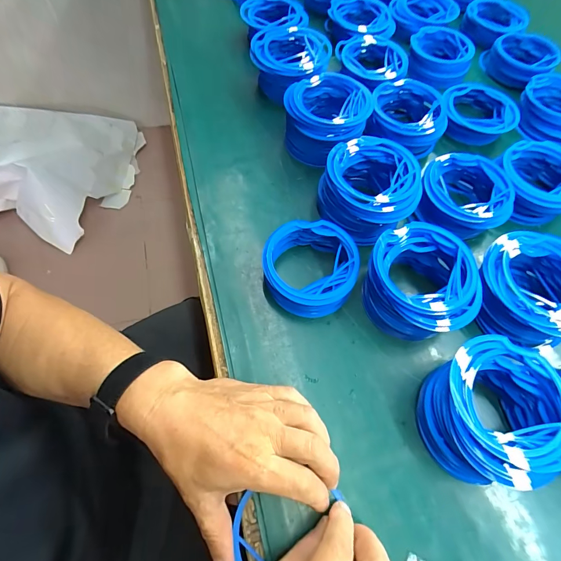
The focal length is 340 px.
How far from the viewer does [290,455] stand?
254 millimetres

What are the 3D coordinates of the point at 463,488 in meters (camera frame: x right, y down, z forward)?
(0.156, 0.178, 0.287)

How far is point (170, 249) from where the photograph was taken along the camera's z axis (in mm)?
1360

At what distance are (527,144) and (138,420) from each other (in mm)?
523

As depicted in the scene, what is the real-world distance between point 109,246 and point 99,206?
0.155m

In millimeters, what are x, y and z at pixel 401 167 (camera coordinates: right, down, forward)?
(136, -126, 375)

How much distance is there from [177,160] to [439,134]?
34.1cm

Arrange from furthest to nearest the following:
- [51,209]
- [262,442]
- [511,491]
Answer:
[51,209], [511,491], [262,442]

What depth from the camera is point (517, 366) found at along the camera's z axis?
11.52 inches

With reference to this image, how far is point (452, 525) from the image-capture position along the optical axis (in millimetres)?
275

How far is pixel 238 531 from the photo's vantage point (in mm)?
263

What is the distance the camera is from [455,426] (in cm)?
27.8

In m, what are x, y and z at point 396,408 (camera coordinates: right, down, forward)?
(0.110, 0.121, 0.317)

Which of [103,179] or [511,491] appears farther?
[103,179]

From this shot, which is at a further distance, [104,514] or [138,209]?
[138,209]

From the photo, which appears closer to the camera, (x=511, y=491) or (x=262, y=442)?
(x=262, y=442)

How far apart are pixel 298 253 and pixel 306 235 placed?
0.084ft

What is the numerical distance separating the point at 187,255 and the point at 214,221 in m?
1.015

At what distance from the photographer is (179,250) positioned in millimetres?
1360

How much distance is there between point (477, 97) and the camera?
507 millimetres

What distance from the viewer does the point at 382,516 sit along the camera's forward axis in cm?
27.4

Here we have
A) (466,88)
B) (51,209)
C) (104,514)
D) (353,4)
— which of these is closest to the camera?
(104,514)

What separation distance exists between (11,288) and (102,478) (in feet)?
0.744
